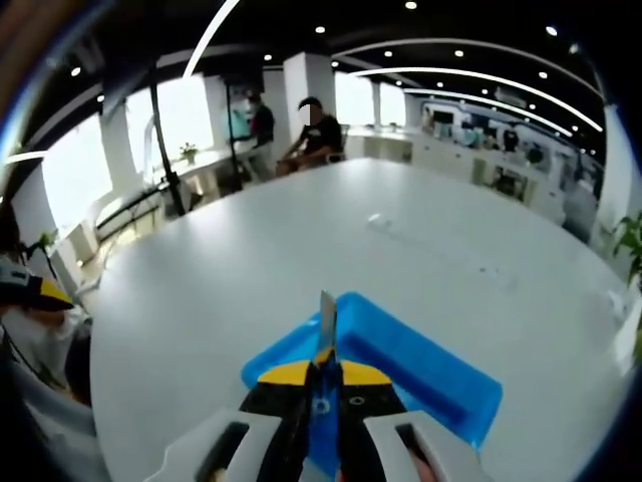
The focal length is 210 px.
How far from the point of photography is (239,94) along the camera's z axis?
47.37 inches

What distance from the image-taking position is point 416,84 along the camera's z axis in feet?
11.407

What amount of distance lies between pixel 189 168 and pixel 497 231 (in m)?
2.241

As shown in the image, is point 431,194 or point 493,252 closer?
point 493,252

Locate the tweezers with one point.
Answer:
[327,322]

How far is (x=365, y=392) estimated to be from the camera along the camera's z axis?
0.225ft

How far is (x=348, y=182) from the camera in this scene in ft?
2.102

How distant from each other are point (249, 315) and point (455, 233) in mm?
396

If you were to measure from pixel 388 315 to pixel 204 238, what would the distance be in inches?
16.15

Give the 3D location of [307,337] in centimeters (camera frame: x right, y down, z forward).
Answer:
(-1.4, 7.2, 17.8)

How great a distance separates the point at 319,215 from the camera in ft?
1.488

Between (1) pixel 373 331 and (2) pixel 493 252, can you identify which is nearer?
(1) pixel 373 331

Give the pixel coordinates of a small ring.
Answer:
[357, 400]

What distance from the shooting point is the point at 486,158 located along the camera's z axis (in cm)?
158.7

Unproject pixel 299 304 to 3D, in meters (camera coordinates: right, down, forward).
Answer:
(-0.030, 0.060, 0.255)

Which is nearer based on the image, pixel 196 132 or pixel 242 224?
pixel 242 224

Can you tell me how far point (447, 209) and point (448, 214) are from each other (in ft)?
0.098

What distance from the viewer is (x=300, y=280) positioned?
0.291 m

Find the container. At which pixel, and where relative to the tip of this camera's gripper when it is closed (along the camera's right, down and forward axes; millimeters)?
(431, 378), offset (89, 43, 18)

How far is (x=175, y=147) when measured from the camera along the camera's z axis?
90.42 inches
